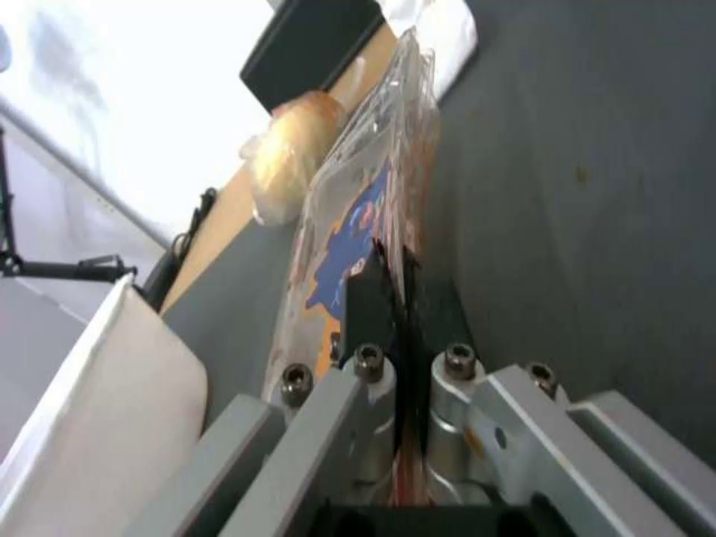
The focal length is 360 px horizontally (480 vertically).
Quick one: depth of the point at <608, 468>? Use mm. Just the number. 60
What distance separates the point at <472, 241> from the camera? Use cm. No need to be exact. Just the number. 18
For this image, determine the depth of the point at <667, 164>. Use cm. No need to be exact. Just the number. 13
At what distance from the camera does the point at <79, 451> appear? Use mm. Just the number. 207
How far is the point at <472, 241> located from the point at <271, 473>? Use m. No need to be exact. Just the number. 0.14
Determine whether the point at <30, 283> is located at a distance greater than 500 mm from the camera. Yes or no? yes
